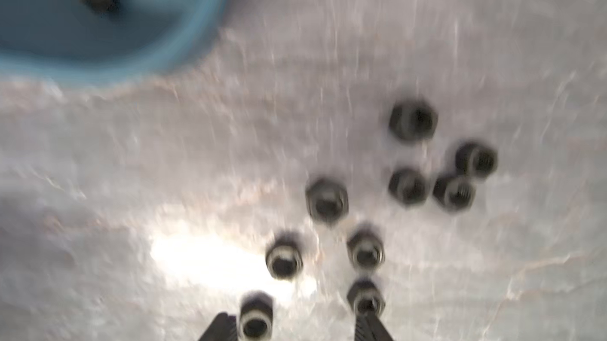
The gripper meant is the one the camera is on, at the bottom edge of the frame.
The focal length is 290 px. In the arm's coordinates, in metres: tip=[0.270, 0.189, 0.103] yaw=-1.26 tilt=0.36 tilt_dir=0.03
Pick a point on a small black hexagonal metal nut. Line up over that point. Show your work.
Small black hexagonal metal nut: pixel (364, 296)
Spot straight below the gripper: (279, 237)
Offset right in the image ≈ 0.054 m
Offset up in the image ≈ -0.036 m
Image right, in the arm's axes = (cos(yaw), sin(yaw)) = (cos(-1.26), sin(-1.26)) = (0.306, -0.952)
Image up, in the arm's axes = (-sin(yaw), cos(yaw)) = (0.952, 0.306)
Move = offset right · image right + offset up · image up = 0.054 · (0.306, -0.952) + (-0.036) · (0.952, 0.306) = (-0.018, -0.062) m
Target = tip + move = (0.270, 0.189) + (-0.018, -0.062) = (0.252, 0.127) m
Length of the move = √((-0.018)² + (-0.062)²) = 0.065 m
Lined up to begin with (within 0.02 m)? 0.065 ≥ 0.02, so no
